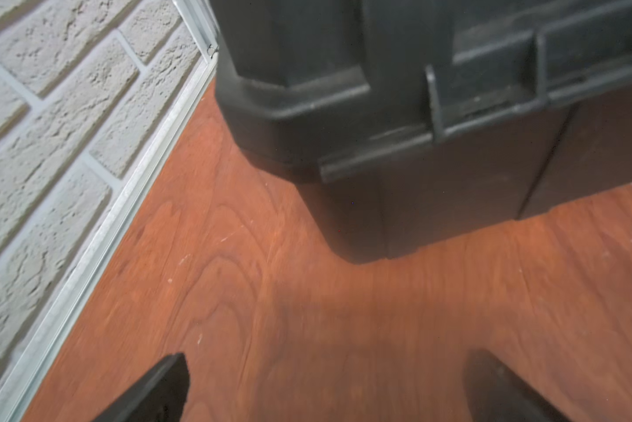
**Question:** Given the gripper's current pointing direction, how far ahead of the fingertips is the black toolbox seen at <415, 58> in millimeters?
**Answer:** 16 mm

**Question:** how far sideways is the black toolbox seen at <415, 58> from the tool tip
Use millimeters.
**Answer:** right: 21 mm

**Question:** Along the gripper frame's vertical axis, how far is the black toolbox seen at <415, 58> from where the gripper points in millimeters?
**Answer:** up: 83 mm

